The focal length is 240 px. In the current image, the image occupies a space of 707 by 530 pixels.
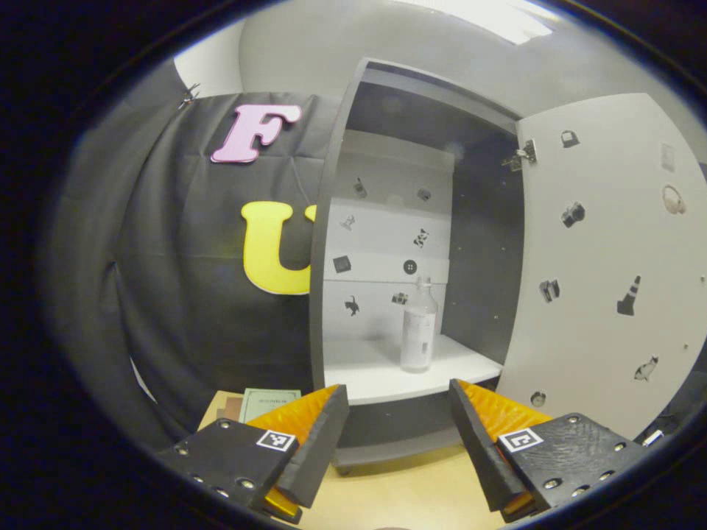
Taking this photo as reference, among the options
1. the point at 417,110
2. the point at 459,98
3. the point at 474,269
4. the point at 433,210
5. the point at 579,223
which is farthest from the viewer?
the point at 433,210

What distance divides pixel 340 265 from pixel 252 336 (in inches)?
16.42

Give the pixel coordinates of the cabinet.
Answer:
[330, 221]

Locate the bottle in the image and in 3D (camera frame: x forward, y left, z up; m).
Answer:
(417, 329), at (0.395, -0.112, -0.132)

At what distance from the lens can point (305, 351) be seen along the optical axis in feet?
2.410

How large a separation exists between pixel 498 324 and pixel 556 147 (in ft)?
1.433

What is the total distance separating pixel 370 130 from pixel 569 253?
1.919ft

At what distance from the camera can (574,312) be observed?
9.39 inches

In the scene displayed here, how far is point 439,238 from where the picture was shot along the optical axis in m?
0.633

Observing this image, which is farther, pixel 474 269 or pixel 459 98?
pixel 474 269

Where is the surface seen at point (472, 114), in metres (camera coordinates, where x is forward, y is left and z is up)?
(0.322, -0.209, 0.337)

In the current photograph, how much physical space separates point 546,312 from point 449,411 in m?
0.421

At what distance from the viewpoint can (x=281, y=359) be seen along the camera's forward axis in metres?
0.717

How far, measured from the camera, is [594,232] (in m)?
0.208

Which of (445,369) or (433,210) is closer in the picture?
(445,369)

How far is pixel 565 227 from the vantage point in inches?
10.37

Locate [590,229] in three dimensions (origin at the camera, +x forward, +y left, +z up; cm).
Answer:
(21.5, -35.2, 6.7)

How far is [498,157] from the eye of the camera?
42.7cm

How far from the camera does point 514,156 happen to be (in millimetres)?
370
